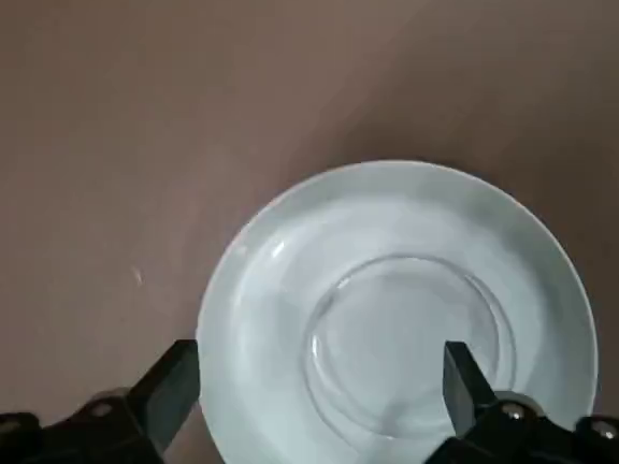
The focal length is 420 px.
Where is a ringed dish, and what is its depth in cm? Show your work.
Pixel: (396, 313)
Opposite edges: (200, 312), (590, 312)
Size in the image = 590 - 200 = 390 px
Physical size ~ 18.1 cm
Depth = focal length * physical size / size in the image = 420 * 18.1 / 390 = 19.5 cm
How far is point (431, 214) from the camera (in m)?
0.20
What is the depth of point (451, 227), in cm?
19.9
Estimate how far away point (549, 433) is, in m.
0.09
